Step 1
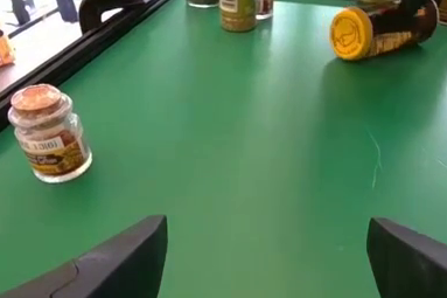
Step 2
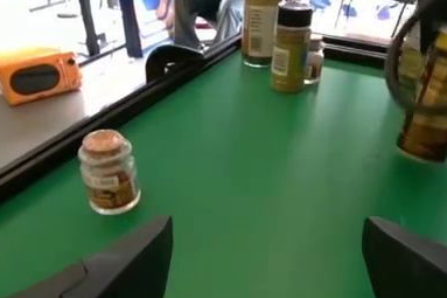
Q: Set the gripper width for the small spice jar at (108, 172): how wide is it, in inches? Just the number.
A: 1.6
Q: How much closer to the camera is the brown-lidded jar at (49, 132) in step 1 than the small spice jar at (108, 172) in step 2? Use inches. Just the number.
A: 1.6
